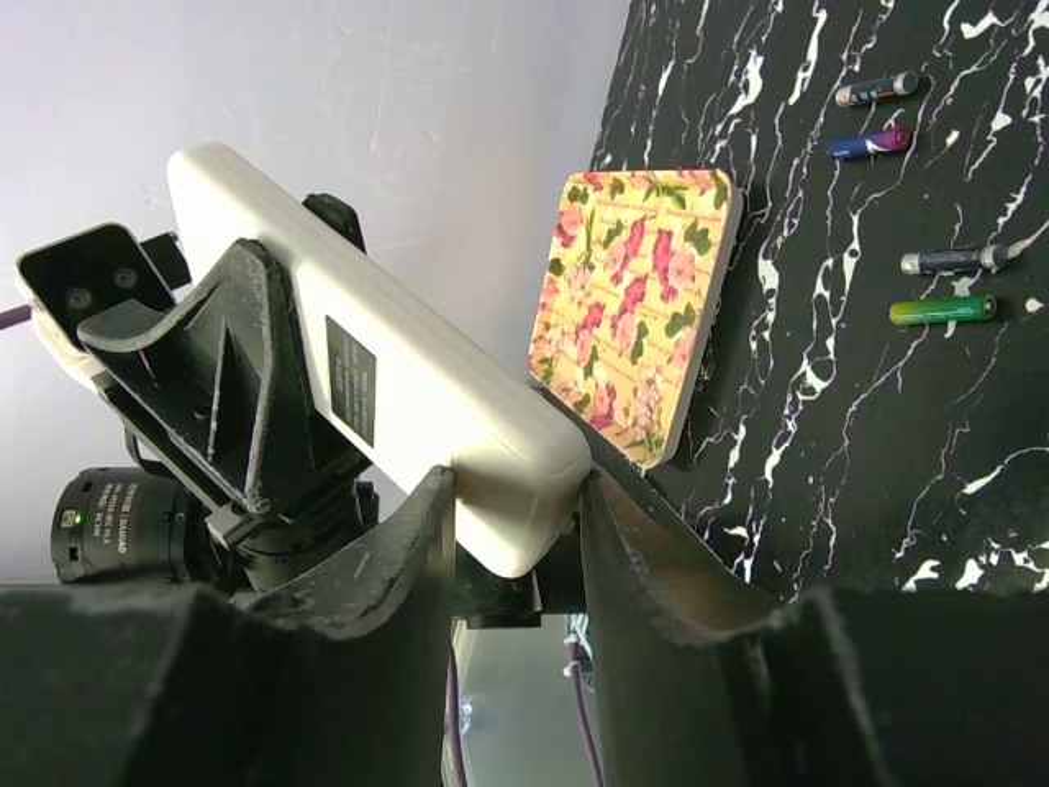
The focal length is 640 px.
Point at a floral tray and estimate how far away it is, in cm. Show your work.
Position in the image: (643, 238)
Edges: (592, 423), (660, 173)
Size in pixels = sqrt((660 - 592)**2 + (423 - 173)**2) = 259 px
Real size ~ 21.6 cm
Depth = focal length * real size / size in pixels = 640 * 21.6 / 259 = 53.4 cm
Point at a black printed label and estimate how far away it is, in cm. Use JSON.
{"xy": [351, 364], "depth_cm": 15.0}
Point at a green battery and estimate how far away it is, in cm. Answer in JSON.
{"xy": [977, 307], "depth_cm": 26.2}
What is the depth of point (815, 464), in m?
0.34
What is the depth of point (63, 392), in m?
0.64
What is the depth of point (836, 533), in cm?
32.6
